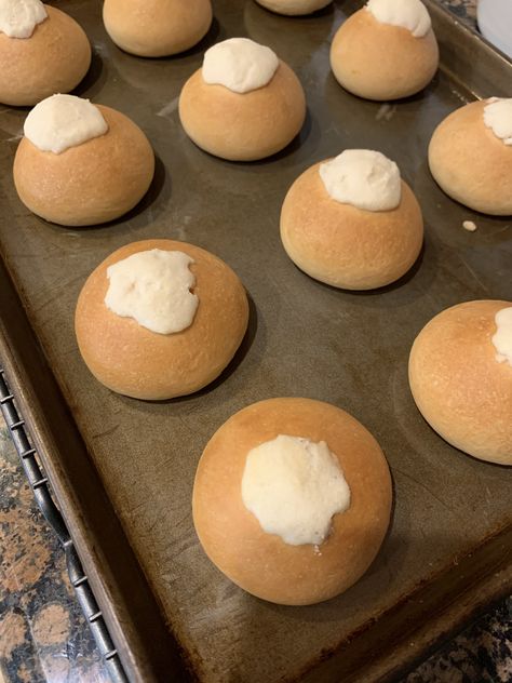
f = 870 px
camera to the point at (432, 349) distance pls
Answer in a sentence.
I'd estimate 35.1 cm.
Depth to the white sugary topping at (294, 489), please. Tell me briefly.
Estimated at 30.2 cm.
Estimate depth: the golden brown crust at (270, 550). Answer in a sentence.
It's about 30.6 cm away.
Please report the distance between the lens and the point at (135, 388). Answer in a sentence.
It's 35.1 cm away.
Please give distance of the golden brown crust at (270, 550) from the white sugary topping at (294, 489). Answer in a sentence.
The distance is about 2.4 cm.
Checking: how far is the point at (335, 200) from my camera right now? Tell me briefly.
Somewhere near 37.5 cm.
